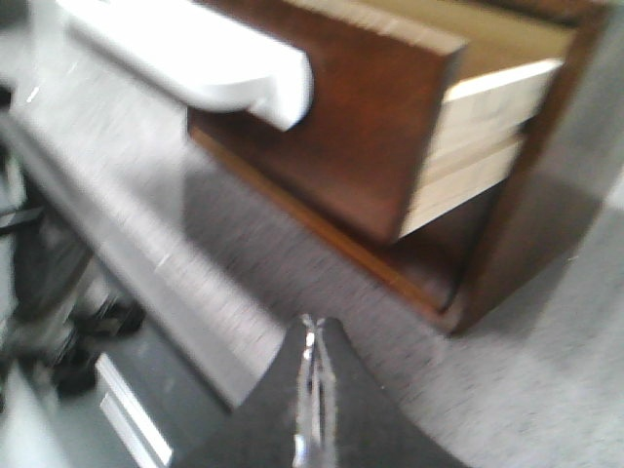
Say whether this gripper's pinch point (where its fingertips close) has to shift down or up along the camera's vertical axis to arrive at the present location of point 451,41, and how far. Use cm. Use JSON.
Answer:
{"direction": "up", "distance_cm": 9.2}

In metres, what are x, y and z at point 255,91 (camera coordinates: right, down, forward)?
(-0.026, -0.057, 0.205)

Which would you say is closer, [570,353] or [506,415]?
[506,415]

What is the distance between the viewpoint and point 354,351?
0.095 m

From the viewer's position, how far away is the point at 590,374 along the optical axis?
313 mm

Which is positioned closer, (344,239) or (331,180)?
(331,180)

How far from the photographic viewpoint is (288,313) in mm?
316

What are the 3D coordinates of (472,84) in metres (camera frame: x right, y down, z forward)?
(0.062, -0.055, 0.189)

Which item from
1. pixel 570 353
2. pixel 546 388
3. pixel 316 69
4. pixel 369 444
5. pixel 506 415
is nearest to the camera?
pixel 369 444

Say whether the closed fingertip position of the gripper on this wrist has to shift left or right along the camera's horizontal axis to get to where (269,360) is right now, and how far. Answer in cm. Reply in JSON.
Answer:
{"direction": "left", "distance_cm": 2.8}

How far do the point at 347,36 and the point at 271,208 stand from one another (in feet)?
0.830

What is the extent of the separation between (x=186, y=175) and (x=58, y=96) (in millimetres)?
226

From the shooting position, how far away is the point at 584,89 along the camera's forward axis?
241 millimetres

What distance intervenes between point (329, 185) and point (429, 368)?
0.484 ft

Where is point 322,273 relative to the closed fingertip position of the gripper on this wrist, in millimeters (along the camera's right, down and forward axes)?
(4, 5, 239)

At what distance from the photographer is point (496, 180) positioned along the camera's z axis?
0.256 metres

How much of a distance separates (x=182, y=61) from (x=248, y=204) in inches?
8.81

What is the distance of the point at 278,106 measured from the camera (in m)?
0.211

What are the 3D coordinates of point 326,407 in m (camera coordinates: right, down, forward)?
(0.002, 0.033, 0.086)

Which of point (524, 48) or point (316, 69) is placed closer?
point (316, 69)

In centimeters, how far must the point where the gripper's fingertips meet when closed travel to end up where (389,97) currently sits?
10.2

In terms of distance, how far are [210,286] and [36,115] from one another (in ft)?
1.050

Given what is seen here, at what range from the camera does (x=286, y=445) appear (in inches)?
2.59

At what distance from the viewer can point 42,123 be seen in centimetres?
48.9

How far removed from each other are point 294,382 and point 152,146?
1.457ft

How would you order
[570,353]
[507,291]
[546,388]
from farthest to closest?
[507,291]
[570,353]
[546,388]

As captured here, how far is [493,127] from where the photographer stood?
216mm
